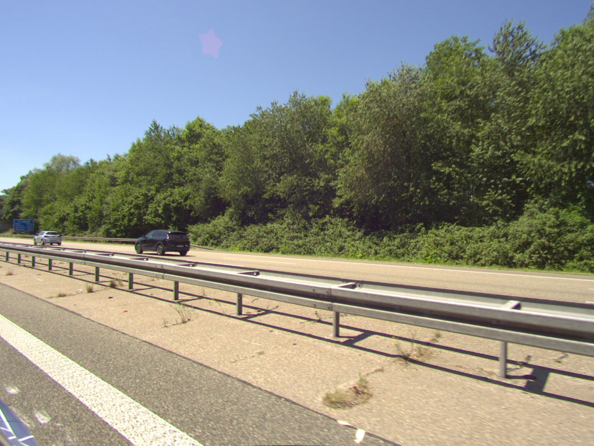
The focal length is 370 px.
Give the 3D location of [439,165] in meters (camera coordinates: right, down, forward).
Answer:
(13.10, -5.14, 34.39)

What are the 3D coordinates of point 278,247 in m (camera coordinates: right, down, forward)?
(-1.84, 2.34, 36.77)

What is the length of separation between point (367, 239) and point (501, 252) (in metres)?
10.4

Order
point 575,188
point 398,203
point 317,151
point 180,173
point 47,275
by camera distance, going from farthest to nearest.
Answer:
point 180,173 > point 317,151 > point 398,203 > point 575,188 > point 47,275

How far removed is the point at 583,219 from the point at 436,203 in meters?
9.20

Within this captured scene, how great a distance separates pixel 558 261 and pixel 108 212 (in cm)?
5855

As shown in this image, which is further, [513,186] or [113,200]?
[113,200]

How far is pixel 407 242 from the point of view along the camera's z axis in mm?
28584

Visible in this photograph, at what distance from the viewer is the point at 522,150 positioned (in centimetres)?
2575

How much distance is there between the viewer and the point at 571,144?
2189 centimetres

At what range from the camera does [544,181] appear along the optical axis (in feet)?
76.8

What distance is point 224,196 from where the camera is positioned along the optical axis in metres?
49.3

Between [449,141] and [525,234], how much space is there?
923 cm

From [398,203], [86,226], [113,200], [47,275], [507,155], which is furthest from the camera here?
[86,226]

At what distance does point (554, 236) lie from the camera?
2165 centimetres

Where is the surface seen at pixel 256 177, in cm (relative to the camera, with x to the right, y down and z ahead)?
(-473, -518, 4309)

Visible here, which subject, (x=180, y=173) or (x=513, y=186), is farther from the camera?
(x=180, y=173)

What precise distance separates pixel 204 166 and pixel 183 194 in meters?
4.55

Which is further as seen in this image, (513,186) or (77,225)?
(77,225)

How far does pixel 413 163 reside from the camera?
3090cm

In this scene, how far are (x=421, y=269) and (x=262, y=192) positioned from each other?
26107mm

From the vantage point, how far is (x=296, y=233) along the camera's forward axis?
36818 millimetres

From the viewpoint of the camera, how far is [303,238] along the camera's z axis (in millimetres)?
35298
